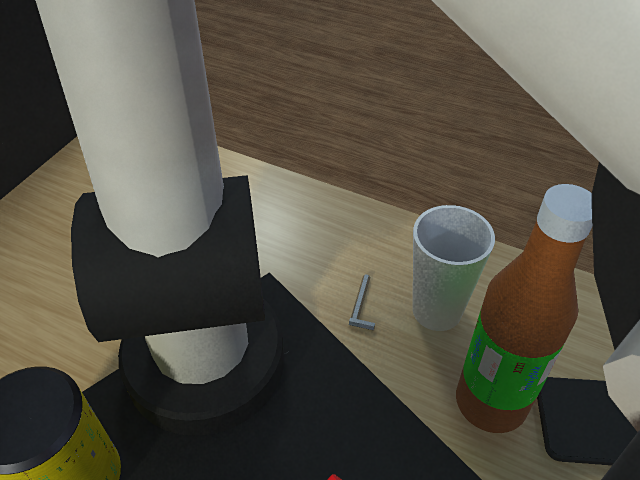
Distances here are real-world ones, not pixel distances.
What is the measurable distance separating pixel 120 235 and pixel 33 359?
0.778 ft

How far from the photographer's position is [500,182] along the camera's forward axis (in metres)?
1.609

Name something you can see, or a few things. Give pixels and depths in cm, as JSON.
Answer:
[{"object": "hex key", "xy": [359, 305], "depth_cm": 58.0}, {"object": "bottle", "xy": [526, 316], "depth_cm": 39.5}]

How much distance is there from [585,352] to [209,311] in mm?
342

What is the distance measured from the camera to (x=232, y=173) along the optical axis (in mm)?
713

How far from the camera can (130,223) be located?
376 millimetres

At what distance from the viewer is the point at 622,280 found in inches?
6.50

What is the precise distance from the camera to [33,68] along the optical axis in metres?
0.669

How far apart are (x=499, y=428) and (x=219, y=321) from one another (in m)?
0.242

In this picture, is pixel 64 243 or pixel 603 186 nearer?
pixel 603 186

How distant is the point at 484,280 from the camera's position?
60.6 centimetres

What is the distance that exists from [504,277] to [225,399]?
232 millimetres

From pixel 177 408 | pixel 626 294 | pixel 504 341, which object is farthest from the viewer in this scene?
pixel 177 408

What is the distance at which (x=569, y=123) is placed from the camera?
15.5cm

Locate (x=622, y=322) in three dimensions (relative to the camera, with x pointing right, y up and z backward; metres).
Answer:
(0.081, -0.022, -0.168)

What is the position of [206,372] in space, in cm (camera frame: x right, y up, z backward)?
(-8.8, -10.3, -48.6)

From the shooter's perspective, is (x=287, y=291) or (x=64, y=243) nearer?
(x=287, y=291)

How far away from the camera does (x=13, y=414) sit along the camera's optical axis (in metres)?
0.399
